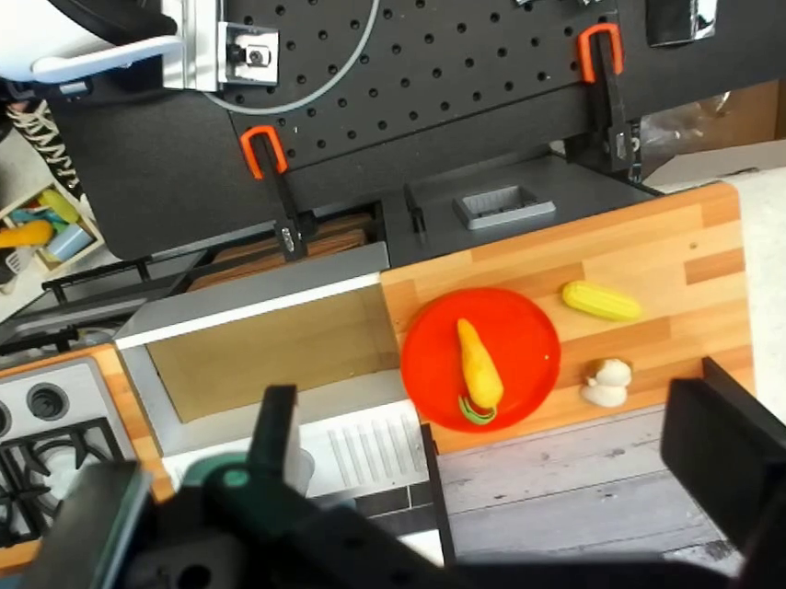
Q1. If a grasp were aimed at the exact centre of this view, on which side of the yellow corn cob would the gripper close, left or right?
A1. Left

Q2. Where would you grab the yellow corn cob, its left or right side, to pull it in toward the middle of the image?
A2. Left

